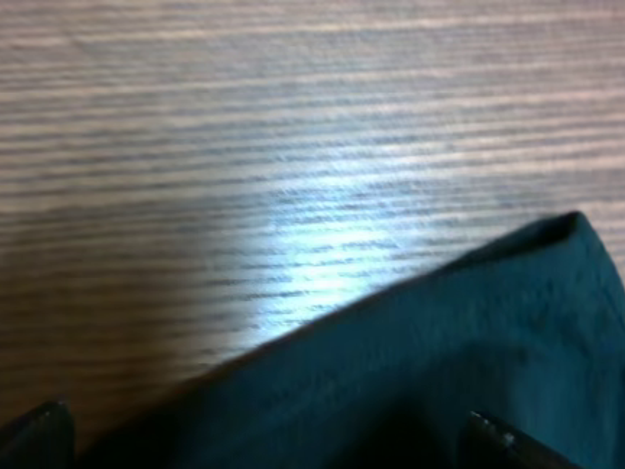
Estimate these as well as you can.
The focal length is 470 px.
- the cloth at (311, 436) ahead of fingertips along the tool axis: 1.8 centimetres
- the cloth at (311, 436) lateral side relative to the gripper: right
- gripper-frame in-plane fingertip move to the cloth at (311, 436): 1.2 centimetres to the right, 2.1 centimetres down
